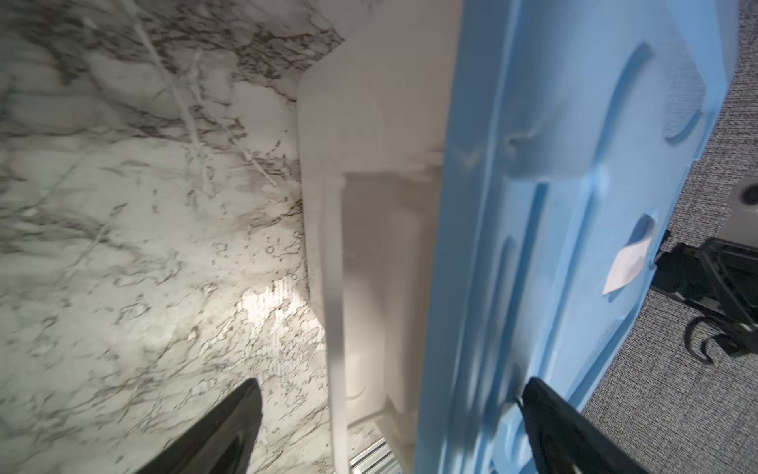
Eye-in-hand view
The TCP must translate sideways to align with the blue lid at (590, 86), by 4.6cm to the right.
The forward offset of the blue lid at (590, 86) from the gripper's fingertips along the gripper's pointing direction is 0.6cm.
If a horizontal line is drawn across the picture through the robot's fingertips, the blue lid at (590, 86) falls above it.
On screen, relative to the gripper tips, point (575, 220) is higher.
